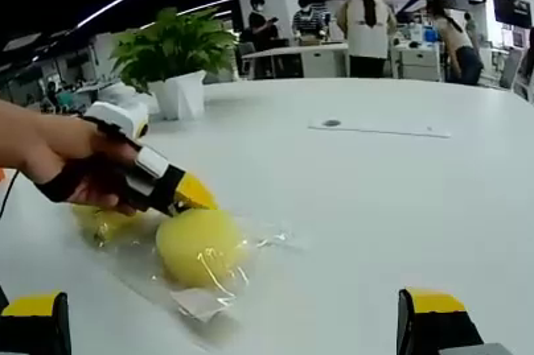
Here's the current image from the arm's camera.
Operator: To focus on the potted plant at (165, 58) instead of the round pale-yellow silicone block at (200, 243), should a photographer set the lens farther or nearer?
Robot: farther
Operator: Suppose the round pale-yellow silicone block at (200, 243) and the potted plant at (165, 58) were aligned directly in front of the lens, one behind the other. Which would be hidden, the potted plant at (165, 58) or the round pale-yellow silicone block at (200, 243)?
Robot: the potted plant
Operator: For someone behind the camera facing the same way, is the potted plant at (165, 58) on their right-hand side?
Robot: no
